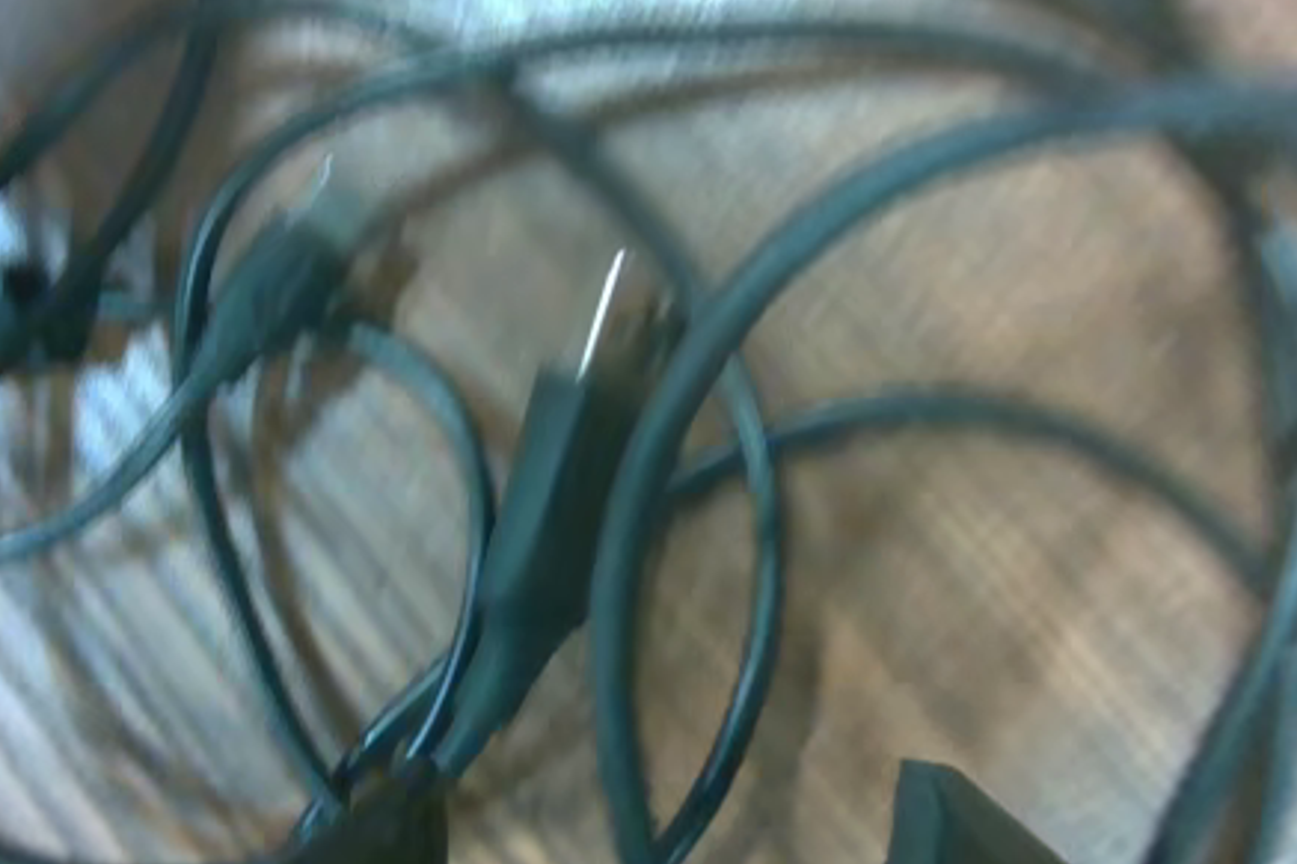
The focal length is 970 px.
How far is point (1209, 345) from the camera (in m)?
0.099
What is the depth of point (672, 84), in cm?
10.9
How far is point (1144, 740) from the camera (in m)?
0.102
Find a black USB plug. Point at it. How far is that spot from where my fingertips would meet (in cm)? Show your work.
Where the fingertips would meet: at (679, 808), depth: about 9.5 cm
Black USB plug: at (583, 408), depth: about 10.0 cm
Forward = object depth - fingertip depth = 10.0 - 9.5 = 0.5 cm
Right of the fingertips: about -1.0 cm
Down from the fingertips: about -4.0 cm
Straight-line distance = sqrt(forward^2 + right^2 + down^2) = sqrt(0.5^2 + (-1.0)^2 + (-4.0)^2) = 4.2 cm
